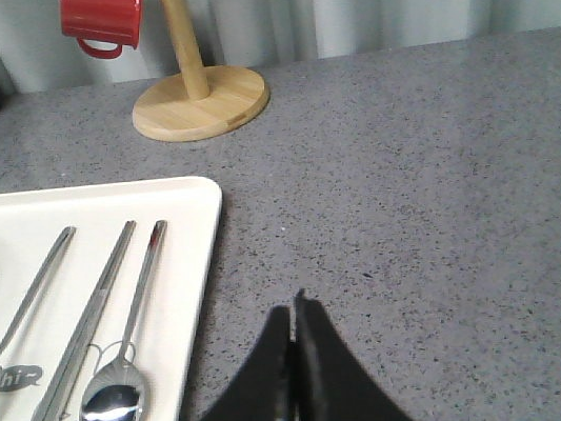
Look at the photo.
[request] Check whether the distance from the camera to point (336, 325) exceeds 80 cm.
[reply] No
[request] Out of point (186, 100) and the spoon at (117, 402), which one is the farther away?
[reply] Point (186, 100)
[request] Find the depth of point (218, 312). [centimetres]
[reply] 34.6 cm
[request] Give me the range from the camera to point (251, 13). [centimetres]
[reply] 59.1 cm
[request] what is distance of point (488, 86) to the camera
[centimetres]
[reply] 51.3 cm
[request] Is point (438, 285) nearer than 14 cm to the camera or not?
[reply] No
